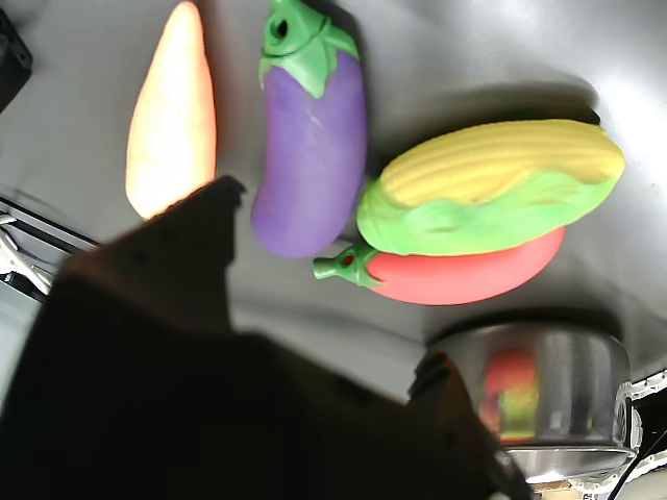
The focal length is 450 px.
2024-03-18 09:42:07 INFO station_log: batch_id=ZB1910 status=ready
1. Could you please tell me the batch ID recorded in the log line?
ZB1910
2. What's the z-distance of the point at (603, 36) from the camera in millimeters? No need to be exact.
122
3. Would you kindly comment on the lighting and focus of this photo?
The lighting is uneven, with bright glare in places, and the dark shape in the foreground is blurry.
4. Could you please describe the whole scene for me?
Several toy vegetables lie on a smooth grey surface beside a shiny metal container. A dark, out-of-focus gripper fills much of the lower left, and some other equipment is partly visible at the edges.
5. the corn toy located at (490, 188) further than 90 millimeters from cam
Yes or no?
Yes
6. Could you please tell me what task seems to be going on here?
Sorting or picking up toy vegetables
